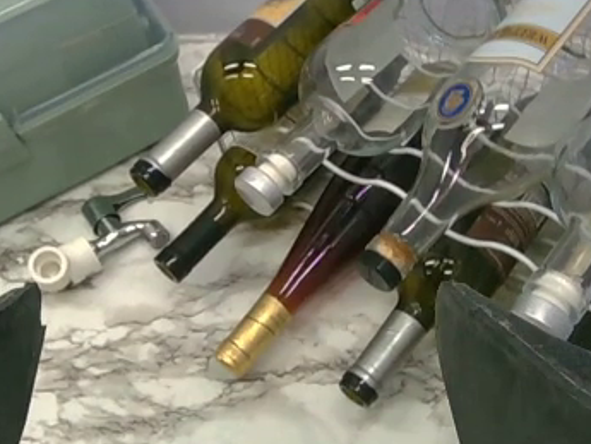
<question>How far in the gripper's pointing direction does the white label @ <543, 19> lie beyond the fingertips? I need it in mm. A rough figure will do. Write numbers in words.</question>
<answer>Two hundred eighty-nine millimetres.</answer>
<question>Determine the left-right offset of the wine bottle @ <350, 215> from the fingertips. I need it in mm. A rough figure will do. Write numbers in words.</question>
<answer>Right by seventy-seven millimetres.</answer>
<question>left shift needed to align gripper with the white label @ <543, 19>? Reply YES or NO.</question>
<answer>NO.</answer>
<question>100 millimetres forward along the gripper axis — would that still leave it short of the wine bottle @ <350, 215>? Reply YES or NO.</question>
<answer>YES.</answer>
